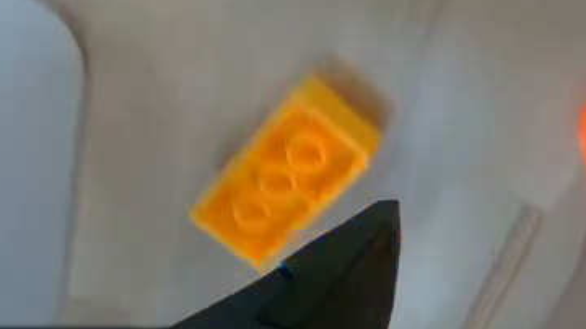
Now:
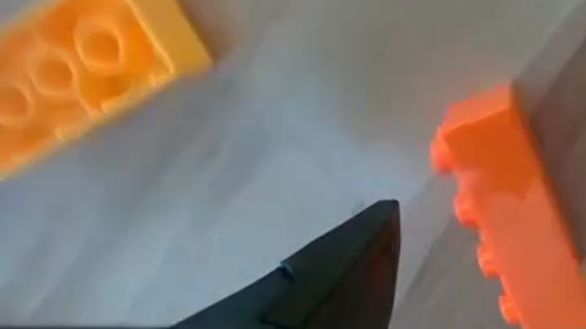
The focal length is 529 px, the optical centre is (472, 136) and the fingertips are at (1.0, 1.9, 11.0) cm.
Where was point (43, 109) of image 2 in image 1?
[277, 213]
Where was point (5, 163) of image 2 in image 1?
[261, 260]
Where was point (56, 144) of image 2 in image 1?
[294, 235]
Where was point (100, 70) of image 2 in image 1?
[310, 172]
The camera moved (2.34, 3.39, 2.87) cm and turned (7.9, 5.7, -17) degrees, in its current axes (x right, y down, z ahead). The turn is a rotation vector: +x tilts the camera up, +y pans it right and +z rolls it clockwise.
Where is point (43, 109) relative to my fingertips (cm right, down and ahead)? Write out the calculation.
Same point in image 1: (277, 213)
Lens distortion: small
Without the rotation = (277, 213) rotated by (-7.9, -5.7, 17) degrees = (184, 220)
Shift in x = 184 - 43 = 141 px
Pixels from centre = 184 - 472 = -288 px
Depth = (focal length * move right - pixels from centre * move ahead) / shift = (529 * 2.34 - (-288) * 2.87) / 141 = (1237.86 - (-826.56)) / 141 = 2064.42 / 141 = 14.6 cm
Right of the camera: about -12.0 cm
Down from the camera: about -0.7 cm
Offset = (right, down, depth) - fingertips = (-12.0, -0.7, 14.6) - (1.0, 1.9, 11.0) = (-13.0, -2.6, 3.6) cm
Between the fingers? no
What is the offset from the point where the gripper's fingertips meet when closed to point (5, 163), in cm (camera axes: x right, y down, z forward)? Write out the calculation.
Same point in image 1: (261, 260)
Lens distortion: small
Without the rotation = (261, 260) rotated by (-7.9, -5.7, 17) degrees = (148, 265)
Shift in x = 148 - 5 = 143 px
Pixels from centre = 148 - 472 = -324 px
Depth = (focal length * move right - pixels from centre * move ahead) / shift = (529 * 2.34 - (-324) * 2.87) / 143 = (1237.86 - (-929.88)) / 143 = 2167.74 / 143 = 15.2 cm
Right of the camera: about -13.6 cm
Down from the camera: about 0.8 cm
Offset = (right, down, depth) - fingertips = (-13.6, 0.8, 15.2) - (1.0, 1.9, 11.0) = (-14.6, -1.1, 4.2) cm
Between the fingers? no
